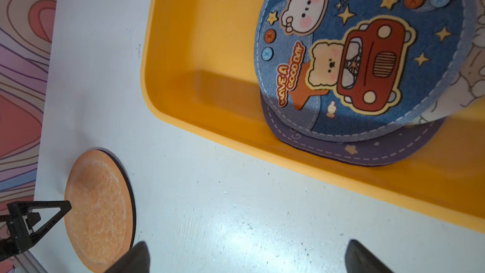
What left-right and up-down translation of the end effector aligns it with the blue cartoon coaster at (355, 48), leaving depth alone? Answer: 92mm to the right, 71mm up
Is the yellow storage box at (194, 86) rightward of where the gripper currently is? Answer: No
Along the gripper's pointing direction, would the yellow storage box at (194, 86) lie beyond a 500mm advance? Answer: No
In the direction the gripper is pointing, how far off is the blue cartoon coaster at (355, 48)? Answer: 136mm
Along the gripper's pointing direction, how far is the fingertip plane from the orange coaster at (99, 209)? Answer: 216mm
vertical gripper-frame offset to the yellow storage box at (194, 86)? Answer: 18mm up
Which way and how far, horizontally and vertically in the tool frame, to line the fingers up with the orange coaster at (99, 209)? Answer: 282mm to the left, 194mm down
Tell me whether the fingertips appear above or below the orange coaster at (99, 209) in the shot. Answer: Below
